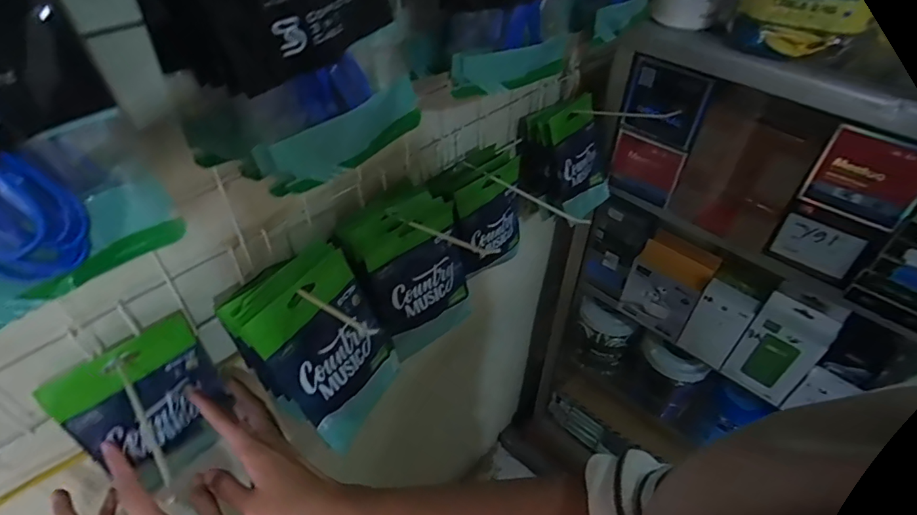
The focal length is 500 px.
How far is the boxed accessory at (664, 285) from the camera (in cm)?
80.5
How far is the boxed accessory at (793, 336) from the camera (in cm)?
71.5
